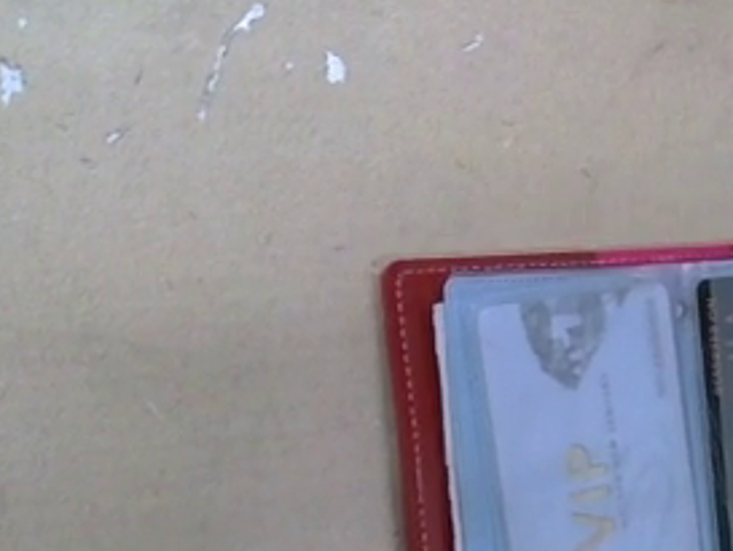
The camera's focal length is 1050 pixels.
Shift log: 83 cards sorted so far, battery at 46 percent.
(1) Please tell me the depth of the pale card at (573, 474) as seen from the camera. Reply in plain English.
Solution: It's 0.249 m away.
(2) What's the depth of point (447, 133) in this frame? Reply in plain English.
Solution: I'd estimate 0.257 m.
(3) Give the depth of point (307, 447) relative to the camera. Reply in plain English.
Solution: About 0.236 m.
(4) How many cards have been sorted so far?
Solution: So far, 83 cards have been sorted.
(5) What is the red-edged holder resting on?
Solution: The red-edged holder is resting on a tan surface with chipped white marks.
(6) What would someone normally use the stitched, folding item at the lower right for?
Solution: It is normally used to hold and carry cards.
(7) Which sits closer to the camera, point (669, 407) or point (149, 372), in this frame? Reply in plain English.
Solution: Closer: point (149, 372)
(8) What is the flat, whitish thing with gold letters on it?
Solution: A VIP card
